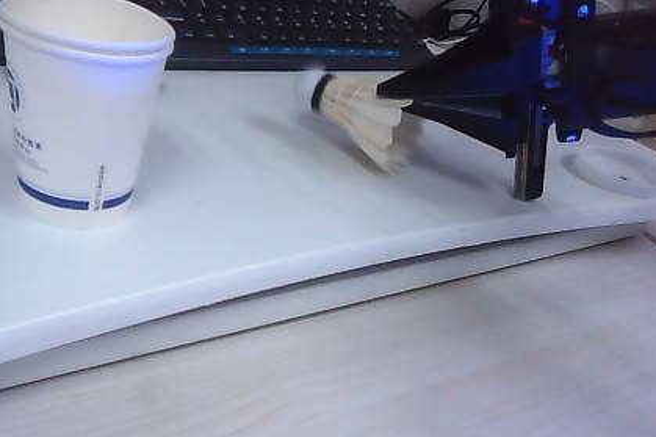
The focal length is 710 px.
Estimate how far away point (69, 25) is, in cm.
31.1
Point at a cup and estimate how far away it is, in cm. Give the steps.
Location: (85, 54)
Edges: (11, 108), (152, 108)
Size in the image = 152 - 11 = 141 px
Real size ≈ 6.0 cm
Distance from the camera = focal length * real size / size in the image = 710 * 6.0 / 141 = 30.2 cm
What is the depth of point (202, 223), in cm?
36.3
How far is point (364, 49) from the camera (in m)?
0.641
